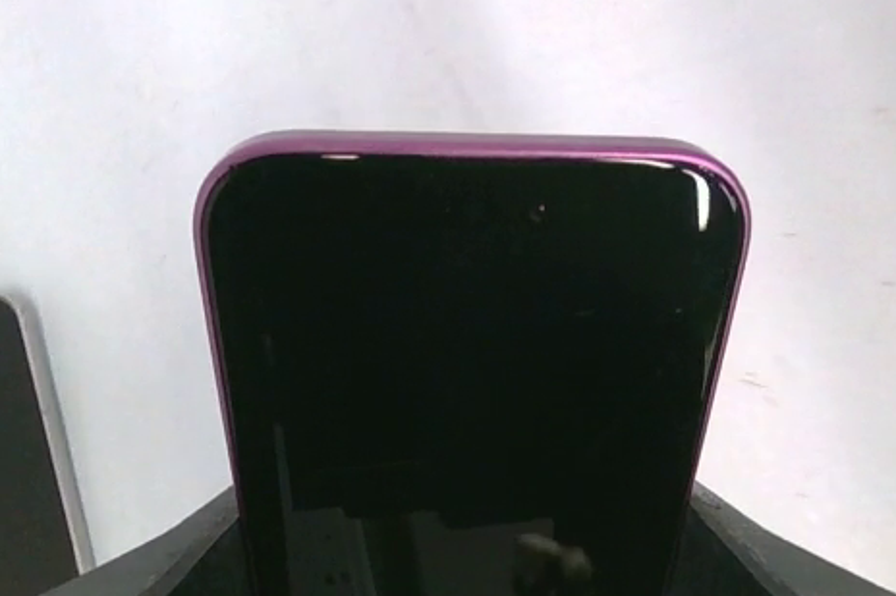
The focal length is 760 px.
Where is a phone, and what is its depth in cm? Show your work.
Position in the image: (472, 483)
Endpoints: (234, 477), (692, 486)
Apparent size = √((692 − 234)² + (486 − 477)²) = 458 px
Actual size ≈ 6.8 cm
Distance from the camera = focal length × actual size ÷ apparent size = 760 × 6.8 ÷ 458 = 11.3 cm
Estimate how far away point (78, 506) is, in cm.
28.5
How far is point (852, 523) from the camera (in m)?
0.27
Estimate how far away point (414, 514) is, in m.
0.11
